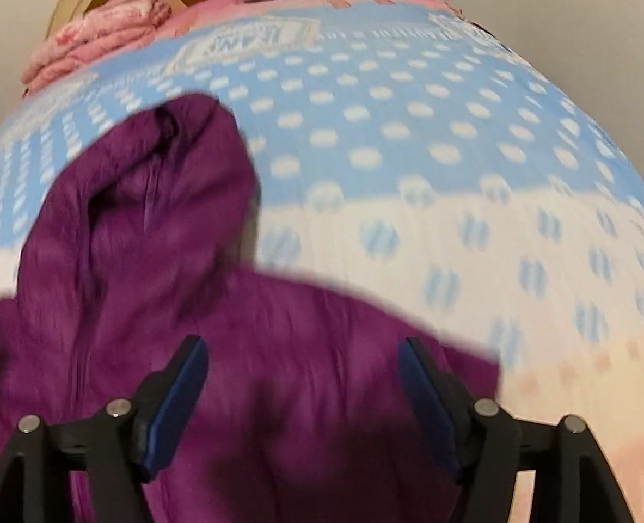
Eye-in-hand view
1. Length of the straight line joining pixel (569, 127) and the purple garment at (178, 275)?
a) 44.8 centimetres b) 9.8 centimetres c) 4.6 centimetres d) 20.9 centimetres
a
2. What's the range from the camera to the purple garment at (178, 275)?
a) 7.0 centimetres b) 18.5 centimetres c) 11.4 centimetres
b
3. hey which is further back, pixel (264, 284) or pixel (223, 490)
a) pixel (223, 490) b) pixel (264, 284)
b
